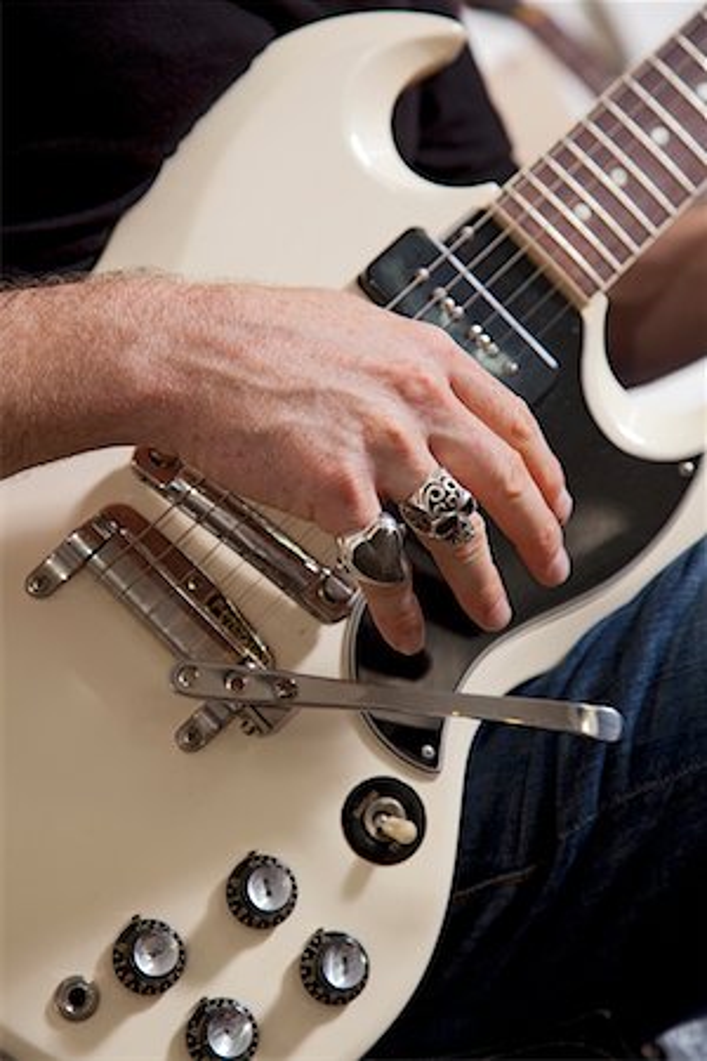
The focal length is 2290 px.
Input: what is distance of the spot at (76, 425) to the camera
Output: 77.0cm
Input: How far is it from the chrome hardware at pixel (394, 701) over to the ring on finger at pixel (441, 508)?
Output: 7.8cm
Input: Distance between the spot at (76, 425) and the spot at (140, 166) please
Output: 18.5cm
